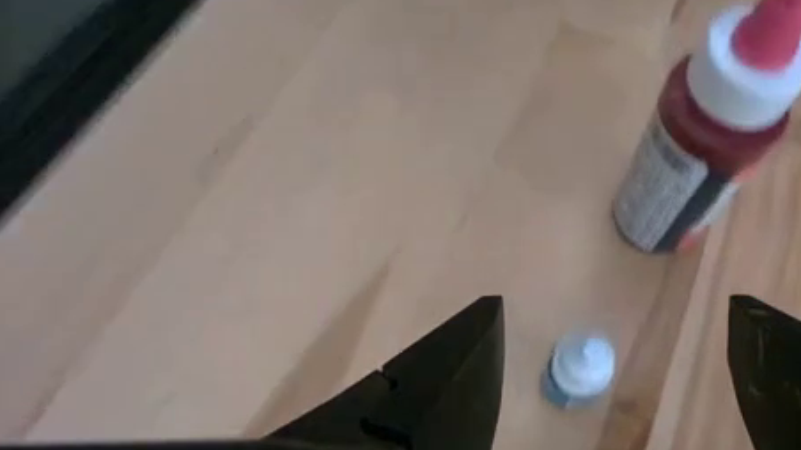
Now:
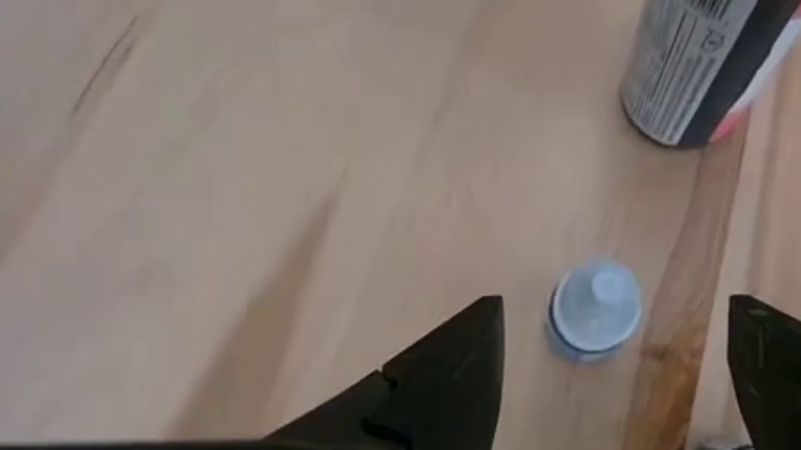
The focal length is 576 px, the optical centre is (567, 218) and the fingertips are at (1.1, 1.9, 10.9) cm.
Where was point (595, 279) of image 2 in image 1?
[584, 342]
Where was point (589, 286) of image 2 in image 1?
[579, 346]
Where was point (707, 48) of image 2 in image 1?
[675, 192]
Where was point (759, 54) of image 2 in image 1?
[709, 201]
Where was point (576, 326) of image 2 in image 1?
[567, 378]
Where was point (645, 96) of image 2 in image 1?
[631, 213]
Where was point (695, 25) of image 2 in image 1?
[668, 177]
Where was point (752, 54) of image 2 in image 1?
[704, 201]
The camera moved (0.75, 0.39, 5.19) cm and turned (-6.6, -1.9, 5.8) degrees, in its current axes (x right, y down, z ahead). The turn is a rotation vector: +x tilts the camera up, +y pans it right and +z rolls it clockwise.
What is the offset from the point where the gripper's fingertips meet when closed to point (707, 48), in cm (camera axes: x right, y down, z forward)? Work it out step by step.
In image 1: (675, 192)
Lens distortion: small
Corrected for the turn = (675, 192) rotated by (6.6, 1.9, -5.8) degrees = (690, 113)
Shift in y = 113 - 48 = 65 px
Pixels from centre = 113 - 218 = -105 px
Depth = (focal length * move down - pixels from centre * move ahead) / shift = (576 * 0.39 - (-105) * 5.19) / 65 = (224.64 - (-544.95)) / 65 = 769.59 / 65 = 11.8 cm
Right of the camera = (x - centre x) * depth / focal length = (707 - 567) * 11.8 / 576 = 2.9 cm
Down from the camera = (y - centre y) * depth / focal length = (48 - 218) * 11.8 / 576 = -3.5 cm
Offset = (right, down, depth) - fingertips = (2.9, -3.5, 11.8) - (1.1, 1.9, 10.9) = (1.8, -5.4, 0.9) cm
Is that point where the fingertips would close? no
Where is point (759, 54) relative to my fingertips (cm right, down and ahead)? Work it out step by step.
In image 1: (709, 201)
Lens distortion: small
Corrected for the turn = (709, 201) rotated by (6.6, 1.9, -5.8) degrees = (725, 118)
Shift in y = 118 - 54 = 64 px
Pixels from centre = 118 - 218 = -100 px
Depth = (focal length * move down - pixels from centre * move ahead) / shift = (576 * 0.39 - (-100) * 5.19) / 64 = (224.64 - (-519)) / 64 = 743.64 / 64 = 11.6 cm
Right of the camera = (x - centre x) * depth / focal length = (759 - 567) * 11.6 / 576 = 3.9 cm
Down from the camera = (y - centre y) * depth / focal length = (54 - 218) * 11.6 / 576 = -3.3 cm
Offset = (right, down, depth) - fingertips = (3.9, -3.3, 11.6) - (1.1, 1.9, 10.9) = (2.8, -5.2, 0.7) cm
Is that point where the fingertips would close? no
